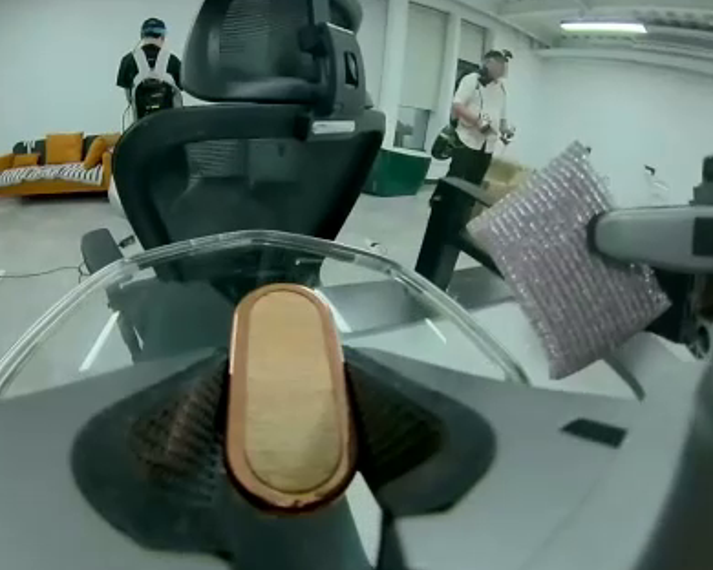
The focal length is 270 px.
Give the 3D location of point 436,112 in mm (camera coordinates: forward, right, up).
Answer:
(3583, 1293, 2432)

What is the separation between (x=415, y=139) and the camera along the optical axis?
3.766 metres

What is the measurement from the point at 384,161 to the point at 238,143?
316.1cm

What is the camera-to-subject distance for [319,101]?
0.280 metres

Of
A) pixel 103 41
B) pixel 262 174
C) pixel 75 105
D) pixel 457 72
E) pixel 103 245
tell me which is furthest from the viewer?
pixel 457 72

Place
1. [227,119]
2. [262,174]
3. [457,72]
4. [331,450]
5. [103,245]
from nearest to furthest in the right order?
[331,450] → [227,119] → [262,174] → [103,245] → [457,72]

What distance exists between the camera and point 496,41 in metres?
3.102

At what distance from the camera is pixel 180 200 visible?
25.9cm

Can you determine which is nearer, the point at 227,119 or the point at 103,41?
the point at 227,119

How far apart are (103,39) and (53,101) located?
0.950m

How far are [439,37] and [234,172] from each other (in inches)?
173.34

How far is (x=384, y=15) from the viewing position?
2.473 meters

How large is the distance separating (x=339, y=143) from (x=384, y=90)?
3434mm

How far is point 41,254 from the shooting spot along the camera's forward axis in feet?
3.876

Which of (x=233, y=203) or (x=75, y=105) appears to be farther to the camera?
(x=75, y=105)

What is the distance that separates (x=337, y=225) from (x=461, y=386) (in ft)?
1.864

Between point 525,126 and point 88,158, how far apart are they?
6.271 metres

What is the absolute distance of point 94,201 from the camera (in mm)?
1873

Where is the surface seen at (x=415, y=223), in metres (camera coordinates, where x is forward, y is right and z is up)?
(2.803, 0.614, 0.599)

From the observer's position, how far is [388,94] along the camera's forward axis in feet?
9.976

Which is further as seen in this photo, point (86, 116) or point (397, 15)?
point (397, 15)

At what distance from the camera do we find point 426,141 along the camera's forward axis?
12.555ft

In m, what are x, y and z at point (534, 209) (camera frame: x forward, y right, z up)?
(0.166, 0.116, 0.042)
